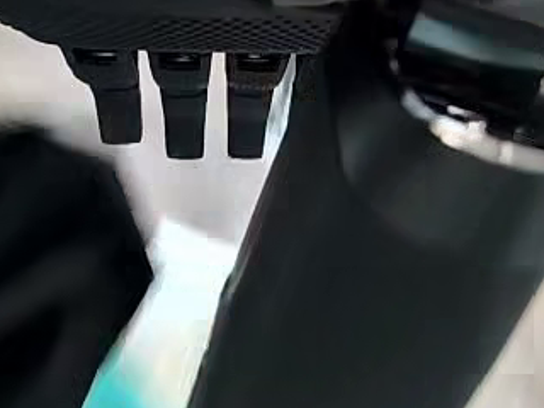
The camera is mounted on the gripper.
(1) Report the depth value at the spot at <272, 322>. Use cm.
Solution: 8
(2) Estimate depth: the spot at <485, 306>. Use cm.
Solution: 7
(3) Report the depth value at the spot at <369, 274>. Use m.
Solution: 0.07
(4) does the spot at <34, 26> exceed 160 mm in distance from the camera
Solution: no
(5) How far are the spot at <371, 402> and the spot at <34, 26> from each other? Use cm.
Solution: 7
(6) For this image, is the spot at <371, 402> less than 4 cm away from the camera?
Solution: no
